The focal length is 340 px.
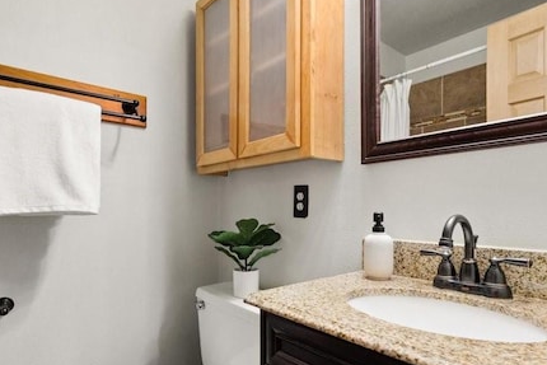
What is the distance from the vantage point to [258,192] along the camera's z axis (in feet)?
5.28

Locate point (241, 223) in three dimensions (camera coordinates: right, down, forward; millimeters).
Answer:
(-133, 169, 1360)

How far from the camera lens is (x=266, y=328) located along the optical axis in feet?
2.59

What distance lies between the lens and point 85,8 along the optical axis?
1.47m

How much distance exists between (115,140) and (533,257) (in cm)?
152

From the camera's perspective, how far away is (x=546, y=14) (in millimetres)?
880

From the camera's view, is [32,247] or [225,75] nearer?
[32,247]

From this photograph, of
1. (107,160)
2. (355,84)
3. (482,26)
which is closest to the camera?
(482,26)

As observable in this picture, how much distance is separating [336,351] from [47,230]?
123cm

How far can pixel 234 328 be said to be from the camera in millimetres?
1219

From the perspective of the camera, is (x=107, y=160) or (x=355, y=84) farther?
(x=107, y=160)

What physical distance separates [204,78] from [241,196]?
591 millimetres

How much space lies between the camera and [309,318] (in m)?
0.66

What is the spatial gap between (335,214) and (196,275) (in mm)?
839

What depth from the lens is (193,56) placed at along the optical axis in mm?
1804

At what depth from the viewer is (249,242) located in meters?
1.34

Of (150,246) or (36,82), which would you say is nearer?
(36,82)

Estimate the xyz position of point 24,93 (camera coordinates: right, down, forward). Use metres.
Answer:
(-0.85, -0.30, 1.16)

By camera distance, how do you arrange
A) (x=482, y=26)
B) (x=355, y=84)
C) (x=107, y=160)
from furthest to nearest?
(x=107, y=160), (x=355, y=84), (x=482, y=26)

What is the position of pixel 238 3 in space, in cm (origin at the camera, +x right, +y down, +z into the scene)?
(-15, -73, 147)

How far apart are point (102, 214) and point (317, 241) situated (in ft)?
3.01

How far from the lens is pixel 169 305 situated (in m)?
1.59

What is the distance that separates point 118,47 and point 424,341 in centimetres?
161
